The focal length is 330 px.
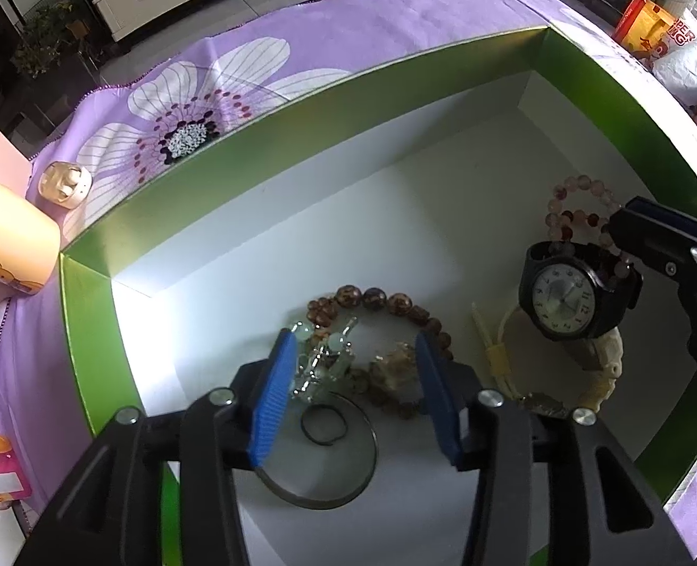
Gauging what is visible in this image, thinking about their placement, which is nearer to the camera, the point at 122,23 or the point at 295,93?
the point at 295,93

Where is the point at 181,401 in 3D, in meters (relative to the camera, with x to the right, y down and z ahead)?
(-0.084, 0.062, 0.143)

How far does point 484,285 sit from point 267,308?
4.27 inches

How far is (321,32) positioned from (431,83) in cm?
17.6

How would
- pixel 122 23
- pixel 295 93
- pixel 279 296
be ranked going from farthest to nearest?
pixel 122 23, pixel 295 93, pixel 279 296

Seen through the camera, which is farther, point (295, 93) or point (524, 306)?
point (295, 93)

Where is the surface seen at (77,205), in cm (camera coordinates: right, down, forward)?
(-22.0, -5.6, 19.2)

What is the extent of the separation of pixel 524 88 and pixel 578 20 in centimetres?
27.6

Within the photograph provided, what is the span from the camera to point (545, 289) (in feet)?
0.363

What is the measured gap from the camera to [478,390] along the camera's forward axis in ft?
0.264

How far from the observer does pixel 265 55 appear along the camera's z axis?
22.4 cm

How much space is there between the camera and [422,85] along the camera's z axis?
5.02 inches

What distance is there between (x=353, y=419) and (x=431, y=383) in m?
0.062

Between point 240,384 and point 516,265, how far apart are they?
142 millimetres

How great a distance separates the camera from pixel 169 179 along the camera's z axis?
0.341 ft

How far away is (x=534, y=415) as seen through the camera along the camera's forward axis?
7.3 centimetres

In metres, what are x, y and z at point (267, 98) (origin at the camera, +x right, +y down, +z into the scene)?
(-0.060, -0.134, 0.206)

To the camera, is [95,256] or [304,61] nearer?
[95,256]

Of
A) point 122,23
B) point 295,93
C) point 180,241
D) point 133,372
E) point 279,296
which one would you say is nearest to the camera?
point 133,372

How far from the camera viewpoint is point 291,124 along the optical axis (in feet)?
0.374

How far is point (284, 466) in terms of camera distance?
0.447 ft

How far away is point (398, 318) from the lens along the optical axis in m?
0.153

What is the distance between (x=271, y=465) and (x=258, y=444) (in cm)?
8.4
